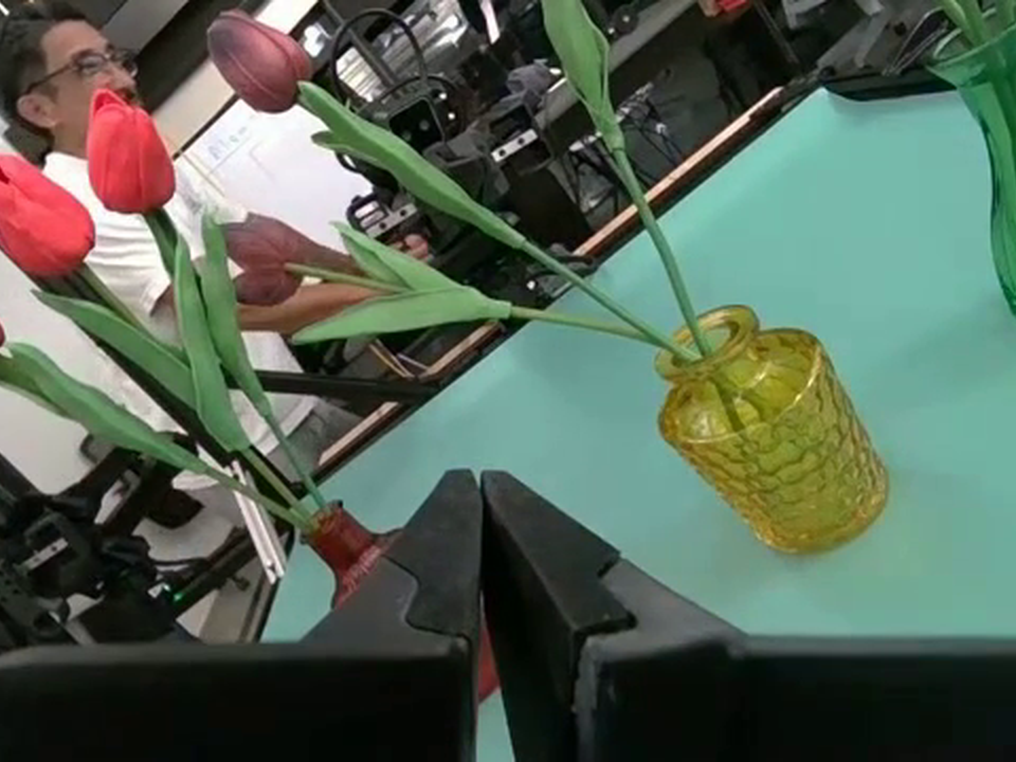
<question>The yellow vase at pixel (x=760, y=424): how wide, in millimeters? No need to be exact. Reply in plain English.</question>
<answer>I'd say 64mm.</answer>
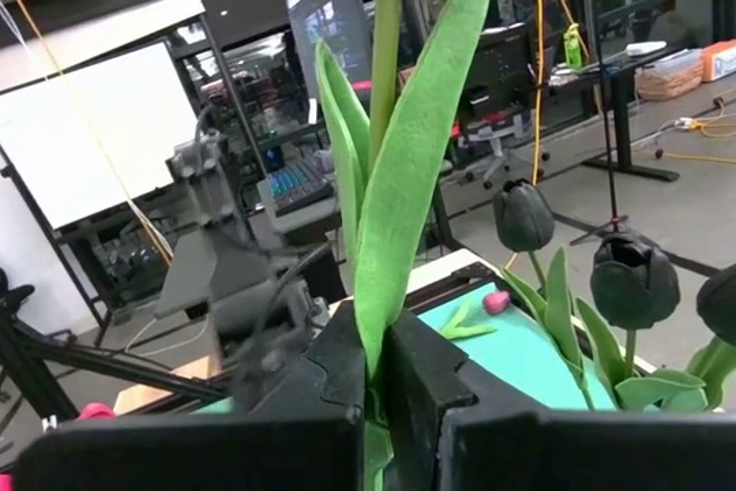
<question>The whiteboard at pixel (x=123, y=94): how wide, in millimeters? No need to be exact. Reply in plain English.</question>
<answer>I'd say 1170mm.</answer>
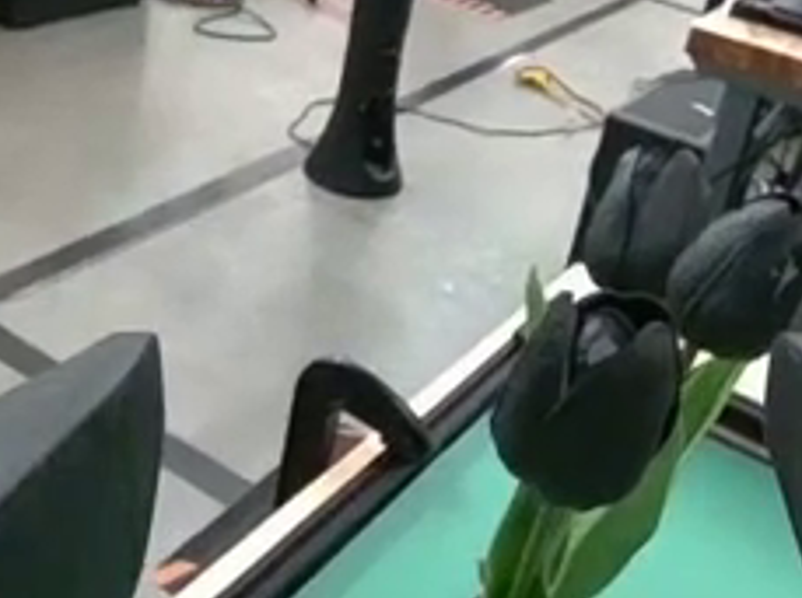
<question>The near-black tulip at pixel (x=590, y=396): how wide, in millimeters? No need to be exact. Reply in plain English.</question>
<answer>I'd say 33mm.</answer>
